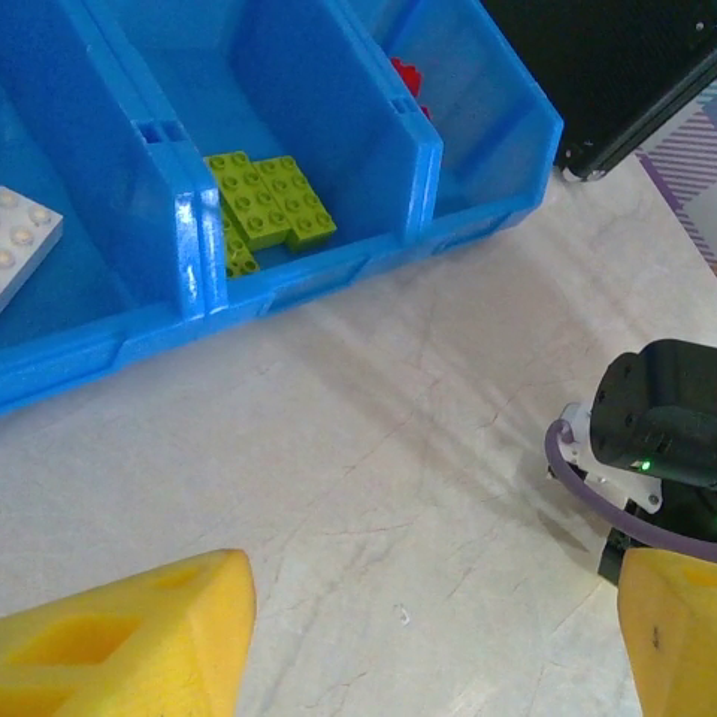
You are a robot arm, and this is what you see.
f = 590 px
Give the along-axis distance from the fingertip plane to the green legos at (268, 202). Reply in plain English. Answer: Only counting the approach direction, the green legos at (268, 202) is forward of the fingertip plane by 319mm.
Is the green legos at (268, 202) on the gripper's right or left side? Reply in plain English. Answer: Measured against the claw, the green legos at (268, 202) lies left.
